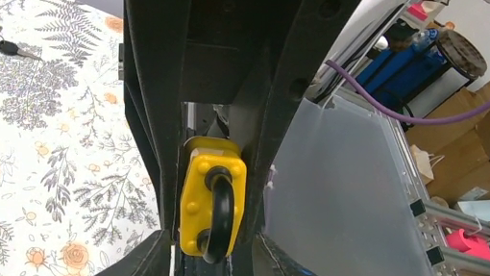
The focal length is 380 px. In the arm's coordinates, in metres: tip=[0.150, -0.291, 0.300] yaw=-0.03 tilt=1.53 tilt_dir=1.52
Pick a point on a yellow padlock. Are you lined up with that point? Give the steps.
Yellow padlock: pixel (216, 161)
Where the gripper would land if lowered vertically: (211, 239)
Error right in the image ≈ -0.006 m
Error up in the image ≈ 0.025 m
Image right, in the arm's axes = (cos(yaw), sin(yaw)) = (cos(-0.03), sin(-0.03)) = (1.000, -0.030)
Image up, in the arm's axes = (-sin(yaw), cos(yaw)) = (0.030, 1.000)
Move = error right × image right + error up × image up = -0.006 × (1.000, -0.030) + 0.025 × (0.030, 1.000) = (-0.005, 0.025) m
New position = tip + move = (0.150, -0.291) + (-0.005, 0.025) = (0.145, -0.266) m
Length of the move = √((-0.005)² + 0.025²) = 0.025 m
Lined up (within 0.02 m)? 0.025 ≥ 0.02, so no
